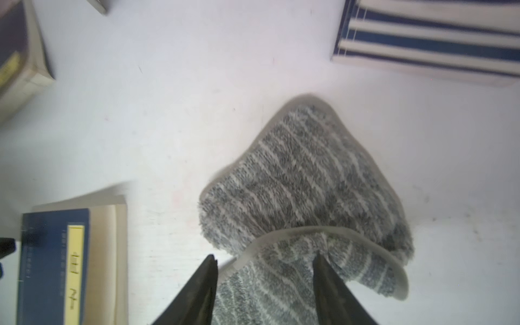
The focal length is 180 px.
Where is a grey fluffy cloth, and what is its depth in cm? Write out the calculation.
Position in the image: (304, 198)
Edge pixels: (201, 224), (398, 198)
Size in the image = sqrt((398 - 201)**2 + (224 - 198)**2) = 199 px
Physical size ~ 15.5 cm
Depth = focal length * physical size / size in the image = 180 * 15.5 / 199 = 14.0 cm
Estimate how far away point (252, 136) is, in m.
0.168
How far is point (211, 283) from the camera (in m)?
0.086
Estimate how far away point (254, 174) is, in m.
0.151
